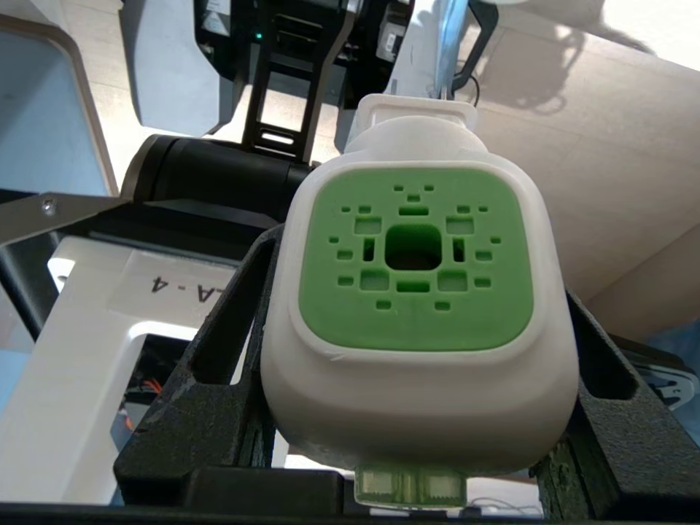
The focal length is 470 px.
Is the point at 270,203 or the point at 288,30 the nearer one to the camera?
the point at 270,203

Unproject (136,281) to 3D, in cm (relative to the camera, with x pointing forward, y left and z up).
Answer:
(29.9, 13.5, -1.2)

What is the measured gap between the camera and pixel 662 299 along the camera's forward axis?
1.397m

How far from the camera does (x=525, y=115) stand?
106.0cm

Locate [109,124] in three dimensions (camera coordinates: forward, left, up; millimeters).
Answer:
(1227, 626, 359)

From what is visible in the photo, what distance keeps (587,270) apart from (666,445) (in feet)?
5.368

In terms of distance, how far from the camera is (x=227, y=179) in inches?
15.17

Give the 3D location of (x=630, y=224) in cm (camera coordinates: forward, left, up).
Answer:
(132.9, -80.5, 11.0)

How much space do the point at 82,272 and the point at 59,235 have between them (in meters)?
0.035

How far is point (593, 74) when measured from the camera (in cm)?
95.9

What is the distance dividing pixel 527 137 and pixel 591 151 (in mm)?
165

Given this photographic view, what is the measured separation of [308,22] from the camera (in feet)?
2.345

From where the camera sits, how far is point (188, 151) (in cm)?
39.4

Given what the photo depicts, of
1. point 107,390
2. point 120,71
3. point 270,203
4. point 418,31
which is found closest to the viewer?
point 107,390

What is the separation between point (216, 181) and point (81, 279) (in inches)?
5.18

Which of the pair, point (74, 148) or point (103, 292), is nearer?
point (103, 292)

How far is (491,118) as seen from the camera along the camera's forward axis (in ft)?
3.535

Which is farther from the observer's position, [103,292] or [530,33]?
[530,33]

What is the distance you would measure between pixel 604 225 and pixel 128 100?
1320 mm

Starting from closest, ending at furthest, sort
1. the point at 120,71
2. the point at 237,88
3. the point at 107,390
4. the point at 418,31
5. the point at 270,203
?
the point at 107,390 → the point at 270,203 → the point at 418,31 → the point at 237,88 → the point at 120,71

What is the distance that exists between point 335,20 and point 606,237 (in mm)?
1071

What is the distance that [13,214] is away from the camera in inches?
12.00

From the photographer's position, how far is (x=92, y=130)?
1.192 meters
